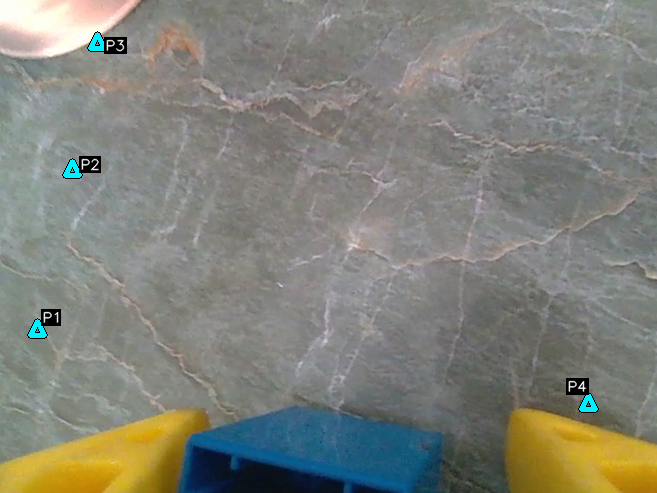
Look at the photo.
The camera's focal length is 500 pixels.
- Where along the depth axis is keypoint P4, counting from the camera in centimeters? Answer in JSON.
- {"estimate_cm": 9.1}
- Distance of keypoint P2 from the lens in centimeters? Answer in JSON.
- {"estimate_cm": 14.4}
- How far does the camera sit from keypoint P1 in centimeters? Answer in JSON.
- {"estimate_cm": 13.7}
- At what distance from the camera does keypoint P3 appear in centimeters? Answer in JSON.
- {"estimate_cm": 15.1}
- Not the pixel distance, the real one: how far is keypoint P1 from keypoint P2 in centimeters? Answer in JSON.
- {"estimate_cm": 4.5}
